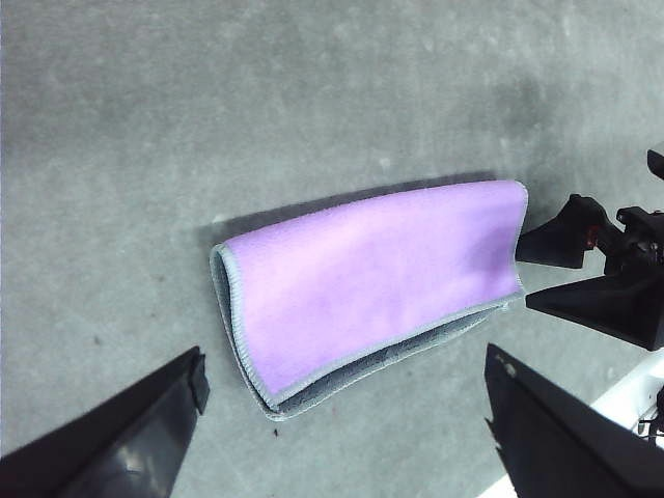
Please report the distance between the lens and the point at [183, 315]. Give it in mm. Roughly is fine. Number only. 264
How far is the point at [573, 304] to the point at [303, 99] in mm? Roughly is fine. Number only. 222
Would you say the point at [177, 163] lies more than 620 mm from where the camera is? no
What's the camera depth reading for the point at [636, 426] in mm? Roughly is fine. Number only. 575
